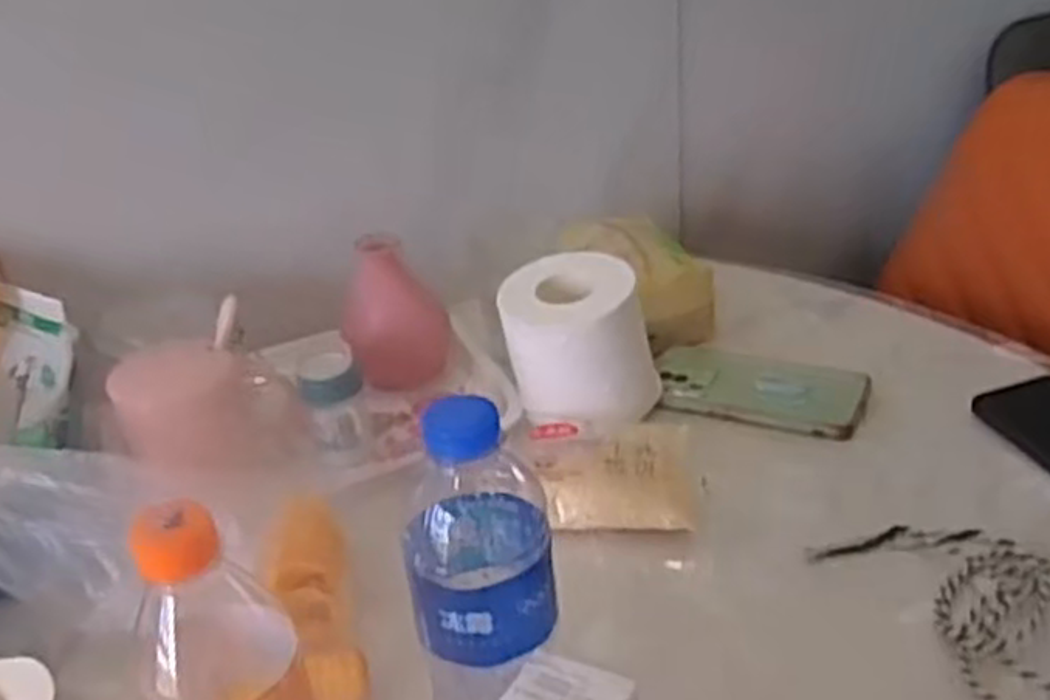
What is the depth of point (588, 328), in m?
0.70
